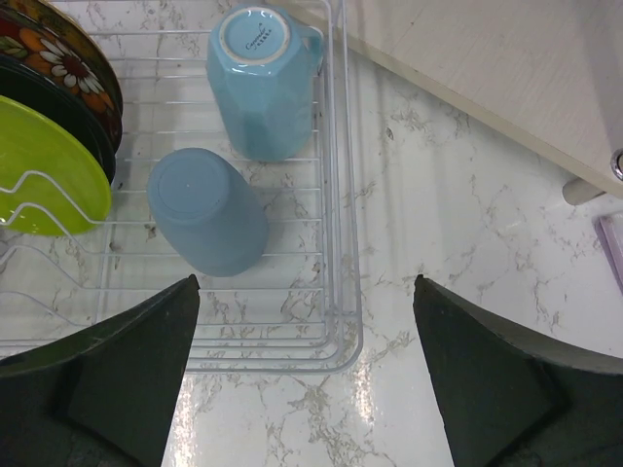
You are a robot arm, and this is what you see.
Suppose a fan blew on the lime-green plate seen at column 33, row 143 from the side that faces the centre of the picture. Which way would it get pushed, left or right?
left
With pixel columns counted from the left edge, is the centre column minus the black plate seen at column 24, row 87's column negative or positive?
positive
